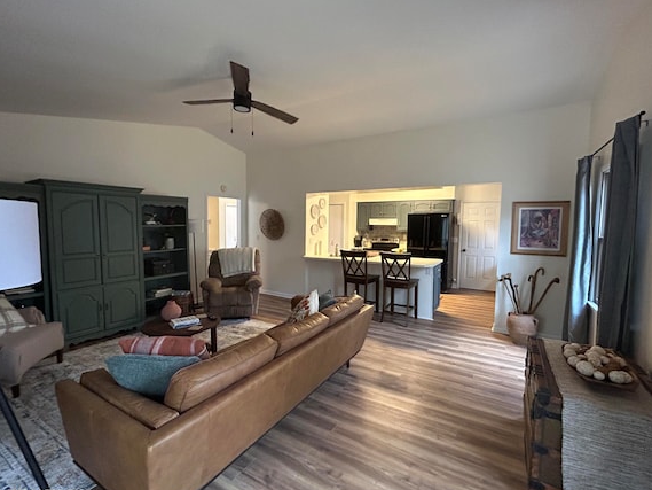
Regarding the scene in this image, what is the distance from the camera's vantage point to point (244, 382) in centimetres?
166

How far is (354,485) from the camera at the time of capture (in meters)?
1.75

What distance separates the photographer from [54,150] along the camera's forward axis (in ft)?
13.2

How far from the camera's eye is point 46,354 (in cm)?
292

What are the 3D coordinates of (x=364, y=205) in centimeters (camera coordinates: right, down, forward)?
(100, -98, 783)

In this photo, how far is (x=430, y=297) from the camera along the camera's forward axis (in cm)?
474

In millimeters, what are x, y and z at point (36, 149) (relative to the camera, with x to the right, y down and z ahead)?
(-3477, -1143, 3897)

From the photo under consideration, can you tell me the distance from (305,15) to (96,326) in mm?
4153

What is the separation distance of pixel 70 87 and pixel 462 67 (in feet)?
12.7

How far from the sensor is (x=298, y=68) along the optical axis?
9.96 ft

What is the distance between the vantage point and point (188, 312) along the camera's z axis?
177 inches

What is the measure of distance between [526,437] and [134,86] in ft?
14.9

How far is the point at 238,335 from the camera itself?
4124mm

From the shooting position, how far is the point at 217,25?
2306 millimetres

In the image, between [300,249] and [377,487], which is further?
[300,249]

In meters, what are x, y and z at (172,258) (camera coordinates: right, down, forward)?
(-2.53, 0.23, 5.27)

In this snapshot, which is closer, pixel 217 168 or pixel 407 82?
pixel 407 82

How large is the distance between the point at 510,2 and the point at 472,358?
3208 millimetres

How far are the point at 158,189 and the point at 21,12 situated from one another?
326 centimetres

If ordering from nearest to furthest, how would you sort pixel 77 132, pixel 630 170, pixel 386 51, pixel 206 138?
pixel 630 170 → pixel 386 51 → pixel 77 132 → pixel 206 138

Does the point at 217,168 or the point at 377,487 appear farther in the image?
the point at 217,168

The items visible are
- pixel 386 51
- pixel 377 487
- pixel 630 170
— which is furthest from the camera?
pixel 386 51

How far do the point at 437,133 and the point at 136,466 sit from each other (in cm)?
475
